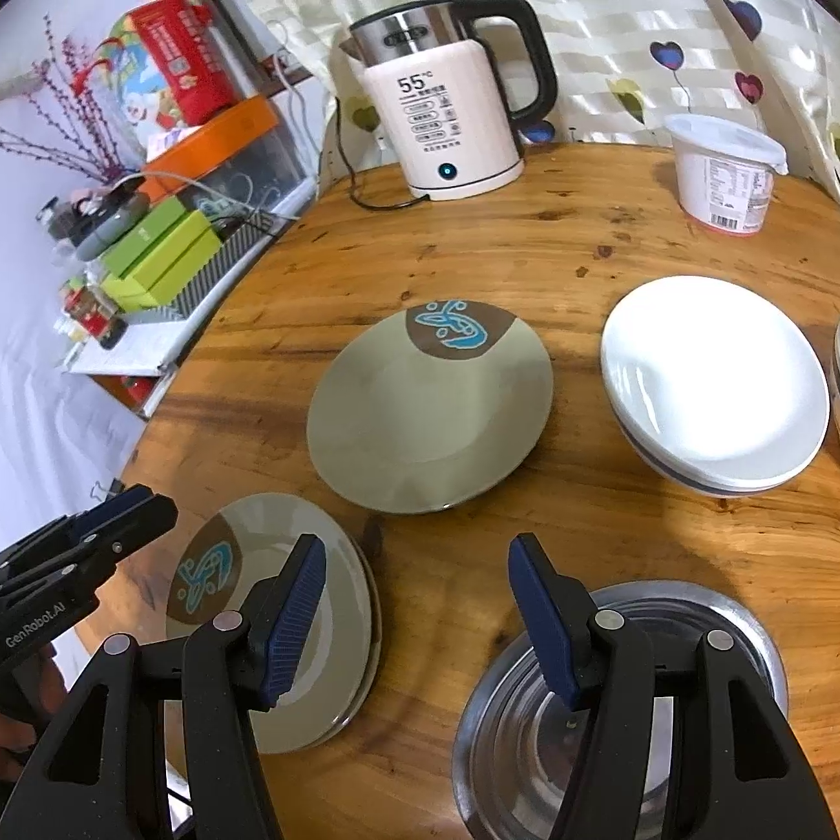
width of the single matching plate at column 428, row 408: 14.8 centimetres
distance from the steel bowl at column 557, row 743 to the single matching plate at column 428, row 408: 19.0 centimetres
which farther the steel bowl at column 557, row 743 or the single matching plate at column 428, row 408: the single matching plate
